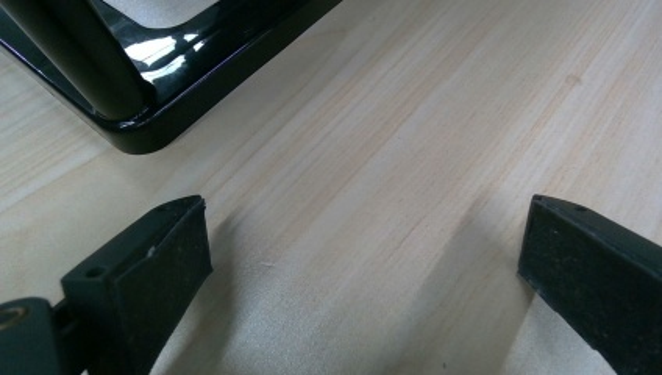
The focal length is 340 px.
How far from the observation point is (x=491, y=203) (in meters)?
0.108

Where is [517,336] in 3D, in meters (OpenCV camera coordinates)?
(0.050, 0.040, 0.090)

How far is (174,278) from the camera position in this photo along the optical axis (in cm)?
6.9

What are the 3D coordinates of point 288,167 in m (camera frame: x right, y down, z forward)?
(-0.014, -0.007, 0.113)

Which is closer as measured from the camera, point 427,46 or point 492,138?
point 492,138

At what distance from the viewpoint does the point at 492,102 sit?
4.99 inches

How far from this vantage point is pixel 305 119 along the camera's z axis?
0.399 ft

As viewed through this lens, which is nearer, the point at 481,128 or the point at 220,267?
the point at 220,267

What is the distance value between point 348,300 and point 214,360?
38 mm

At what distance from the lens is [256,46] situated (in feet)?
0.411

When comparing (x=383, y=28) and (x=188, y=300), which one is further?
(x=383, y=28)

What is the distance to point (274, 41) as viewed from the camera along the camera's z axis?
13.1 cm

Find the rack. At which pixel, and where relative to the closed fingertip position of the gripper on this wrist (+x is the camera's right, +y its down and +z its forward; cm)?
(149, 110), offset (-6.7, -3.2, -0.7)

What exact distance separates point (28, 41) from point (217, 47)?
69mm

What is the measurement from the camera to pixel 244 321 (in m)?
0.091

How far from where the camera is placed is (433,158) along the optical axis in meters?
0.115

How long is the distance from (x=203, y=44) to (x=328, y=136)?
0.183 ft

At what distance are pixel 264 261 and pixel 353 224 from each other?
0.094 feet
